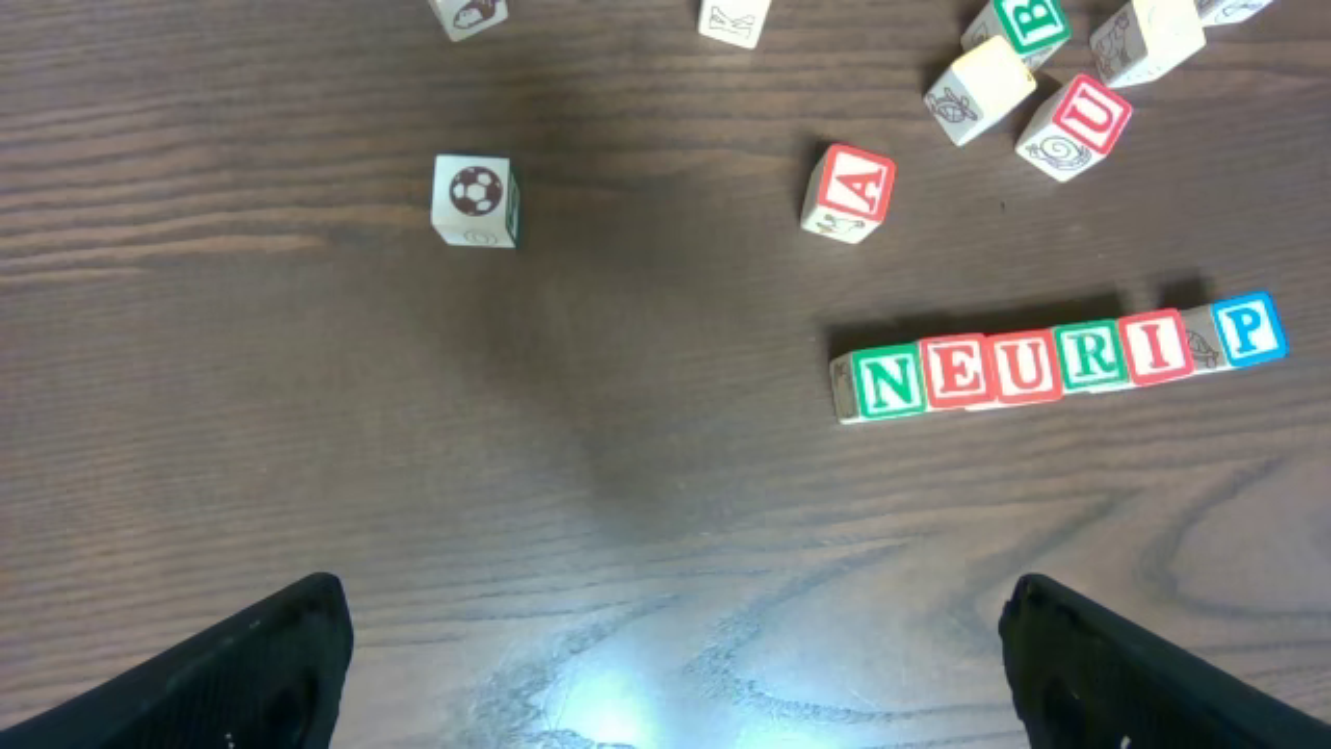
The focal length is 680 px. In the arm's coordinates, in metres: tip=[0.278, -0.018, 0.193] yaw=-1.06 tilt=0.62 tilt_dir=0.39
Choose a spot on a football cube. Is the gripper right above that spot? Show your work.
Football cube: at (477, 196)
Going straight down, the gripper lands at: (629, 523)
Gap right in the image ≈ -0.065 m
Gap up in the image ≈ 0.133 m
Image right, in the arm's axes = (cos(yaw), sin(yaw)) = (cos(-1.06), sin(-1.06)) = (0.489, -0.872)
Image up, in the arm's axes = (-sin(yaw), cos(yaw)) = (0.872, 0.489)
Move = gap right · image right + gap up · image up = -0.065 · (0.489, -0.872) + 0.133 · (0.872, 0.489) = (0.084, 0.122) m
New position = tip + move = (0.278, -0.018) + (0.084, 0.122) = (0.362, 0.104) m
Length of the move = √(0.084² + 0.122²) = 0.148 m
Lined up (within 0.02 m)? 0.148 ≥ 0.02, so no
